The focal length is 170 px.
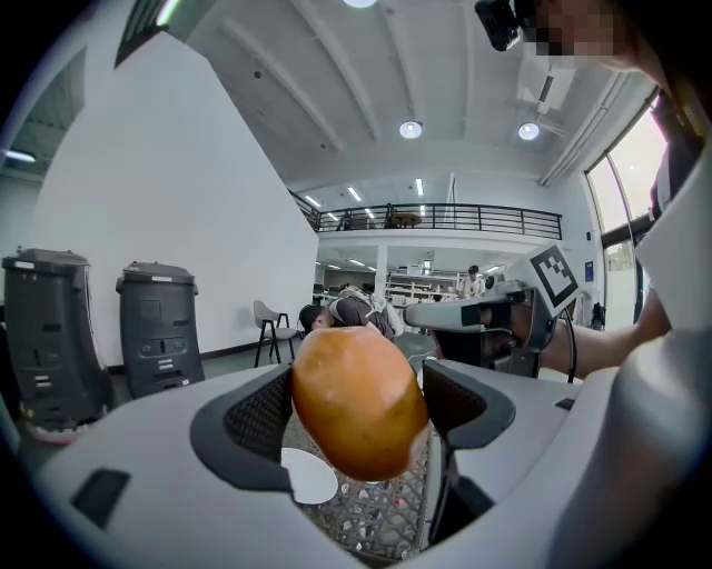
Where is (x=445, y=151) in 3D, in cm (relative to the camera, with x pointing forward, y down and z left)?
(408.1, -414.8, -277.0)

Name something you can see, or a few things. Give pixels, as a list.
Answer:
- orange-brown bread roll (357,402)
- small white plate (307,476)

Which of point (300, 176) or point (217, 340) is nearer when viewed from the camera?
point (217, 340)

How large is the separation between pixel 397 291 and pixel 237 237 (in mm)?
4334

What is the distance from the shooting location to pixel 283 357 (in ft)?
6.861

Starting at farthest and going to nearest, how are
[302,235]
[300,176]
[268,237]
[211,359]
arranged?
[300,176], [302,235], [268,237], [211,359]

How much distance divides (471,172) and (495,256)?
9.181 ft

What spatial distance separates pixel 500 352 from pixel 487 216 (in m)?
5.528

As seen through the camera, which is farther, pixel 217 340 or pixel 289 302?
pixel 289 302

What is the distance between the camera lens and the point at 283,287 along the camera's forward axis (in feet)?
8.843

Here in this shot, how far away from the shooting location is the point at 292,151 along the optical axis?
16.930ft

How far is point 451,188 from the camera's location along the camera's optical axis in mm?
5160

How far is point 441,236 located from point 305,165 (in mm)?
6031

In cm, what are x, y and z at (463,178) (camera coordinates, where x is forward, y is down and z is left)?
(435.5, -341.8, -343.1)

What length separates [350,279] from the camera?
330.34 inches

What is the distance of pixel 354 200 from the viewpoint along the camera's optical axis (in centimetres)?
794.0

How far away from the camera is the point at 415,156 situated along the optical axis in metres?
4.474

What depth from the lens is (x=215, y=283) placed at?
162.7 centimetres
